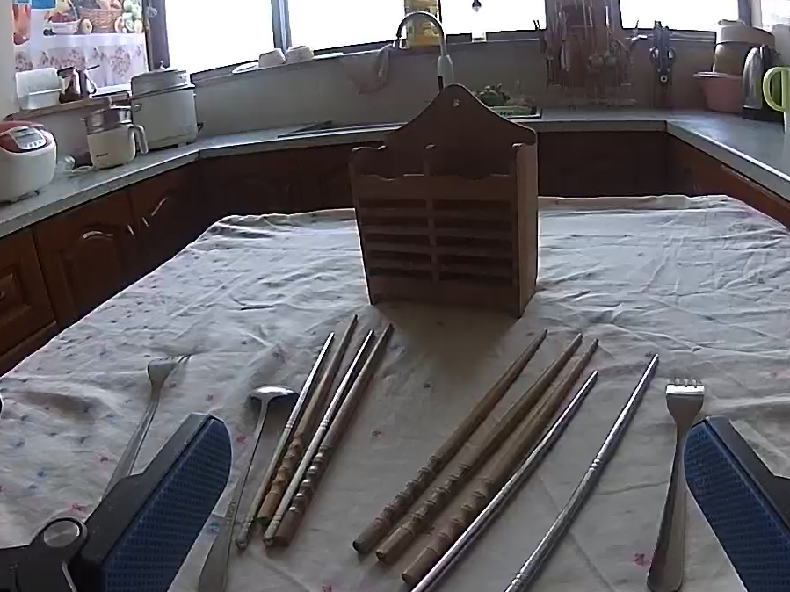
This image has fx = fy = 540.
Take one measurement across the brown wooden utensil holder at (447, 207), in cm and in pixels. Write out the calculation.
Physical size ≈ 19.6 cm
Opposite edges: (443, 84), (443, 306)
Size in the image = 306 - 84 = 222 px
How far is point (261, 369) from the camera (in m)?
0.369
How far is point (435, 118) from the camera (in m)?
0.473
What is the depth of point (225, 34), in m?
2.177
